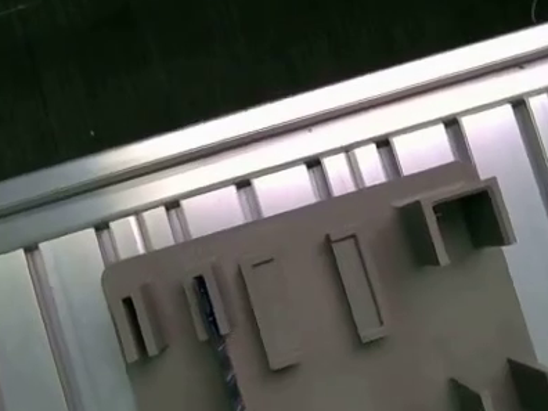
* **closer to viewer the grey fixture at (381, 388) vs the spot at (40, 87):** The grey fixture at (381, 388).
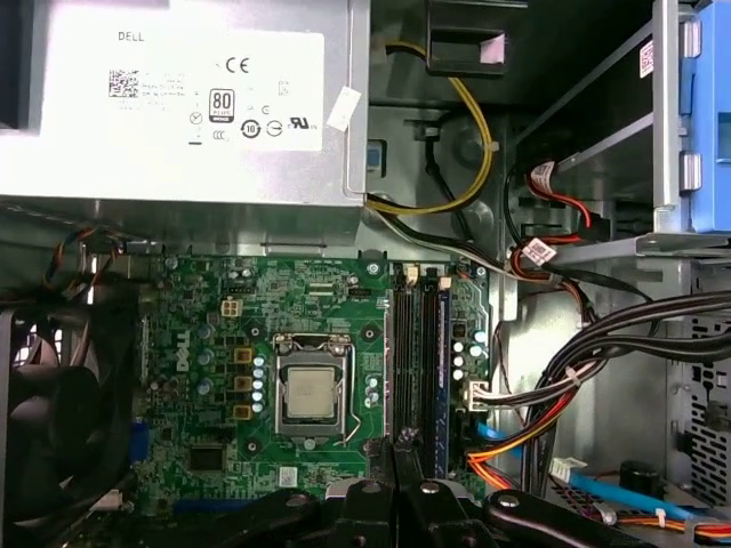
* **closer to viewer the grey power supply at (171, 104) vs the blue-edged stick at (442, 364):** The grey power supply.
